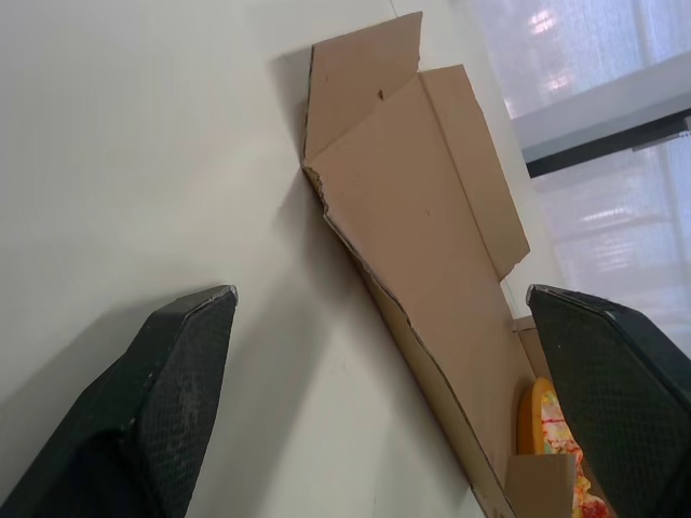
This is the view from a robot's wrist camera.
Prompt: Which has more distance from the camera: the surface at (x=218, y=370) or the surface at (x=180, y=27)?
Response: the surface at (x=180, y=27)

Prompt: Guess how far the surface at (x=251, y=247) is from the lens. No need to be exact.
Response: 11 centimetres

Prompt: Depth estimate for the surface at (x=288, y=421), please. No need to be exact.
Response: 11 centimetres

Prompt: Compared with the surface at (x=580, y=108), is the surface at (x=310, y=234) closer to the camera? Reply YES or NO.
Response: YES

Prompt: Quick one: depth of the surface at (x=174, y=132)? No need to be exact.
Response: 10 centimetres

Prompt: The surface at (x=251, y=247) and the surface at (x=174, y=132): distance? No need to be exact.
Response: 3 centimetres

Prompt: What's the as-the-crow-flies distance from the surface at (x=218, y=370) to the surface at (x=310, y=234)? No need to be exact.
Response: 6 centimetres

